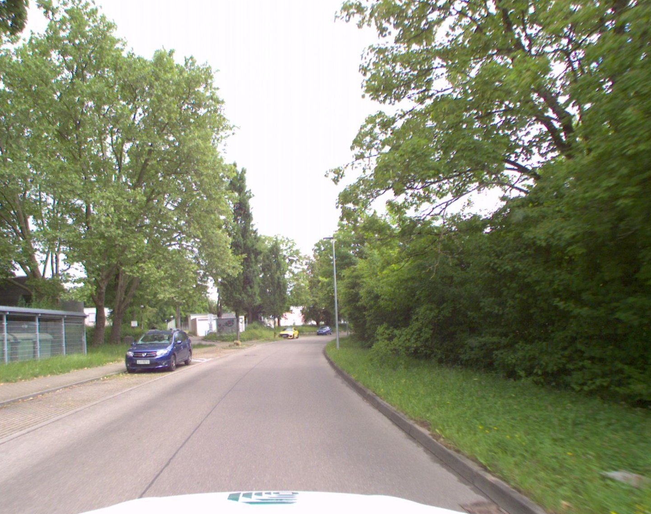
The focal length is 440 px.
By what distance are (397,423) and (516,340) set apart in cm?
441

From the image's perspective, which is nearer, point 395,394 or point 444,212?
point 395,394

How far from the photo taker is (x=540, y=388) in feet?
28.4

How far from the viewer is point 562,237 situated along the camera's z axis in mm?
5987

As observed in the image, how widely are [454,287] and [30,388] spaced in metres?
12.1

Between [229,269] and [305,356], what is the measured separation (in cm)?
925

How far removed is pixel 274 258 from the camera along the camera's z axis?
4998 cm

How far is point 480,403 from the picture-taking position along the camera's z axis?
693 centimetres

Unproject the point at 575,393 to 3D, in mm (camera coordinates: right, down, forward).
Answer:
(4113, 2297, 7816)

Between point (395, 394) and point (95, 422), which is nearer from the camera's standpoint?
point (95, 422)

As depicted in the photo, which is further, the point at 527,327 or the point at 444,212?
the point at 527,327

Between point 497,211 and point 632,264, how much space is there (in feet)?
7.21

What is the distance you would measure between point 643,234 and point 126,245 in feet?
72.6

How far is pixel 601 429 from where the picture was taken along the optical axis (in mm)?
5015

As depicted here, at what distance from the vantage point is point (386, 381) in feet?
31.0

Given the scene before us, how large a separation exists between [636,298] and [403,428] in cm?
348

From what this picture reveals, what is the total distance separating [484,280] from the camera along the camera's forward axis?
10353 millimetres

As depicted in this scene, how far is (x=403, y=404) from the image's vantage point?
23.6ft

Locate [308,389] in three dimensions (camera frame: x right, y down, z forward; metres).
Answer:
(-0.45, 3.26, 10.61)

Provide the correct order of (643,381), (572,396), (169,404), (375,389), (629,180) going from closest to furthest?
(629,180)
(643,381)
(572,396)
(169,404)
(375,389)

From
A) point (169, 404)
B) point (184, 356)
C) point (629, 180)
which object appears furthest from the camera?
point (184, 356)

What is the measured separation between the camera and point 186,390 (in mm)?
10400

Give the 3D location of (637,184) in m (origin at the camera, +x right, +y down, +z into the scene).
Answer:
(3.35, -0.72, 5.61)
